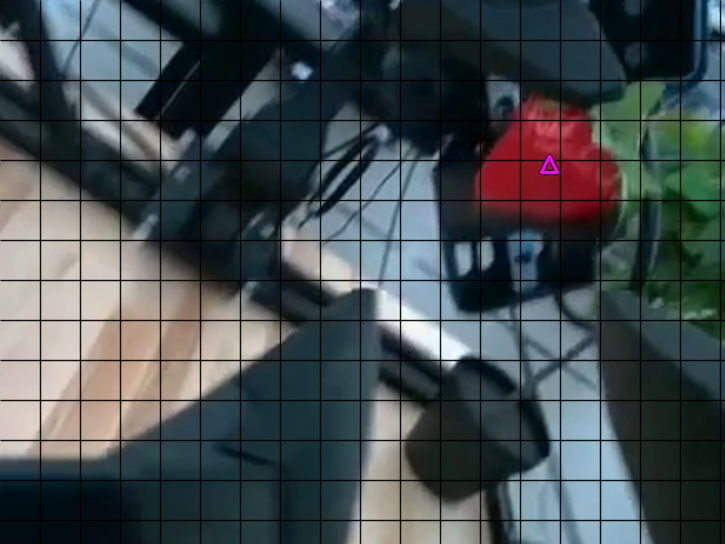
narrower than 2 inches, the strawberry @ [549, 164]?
yes
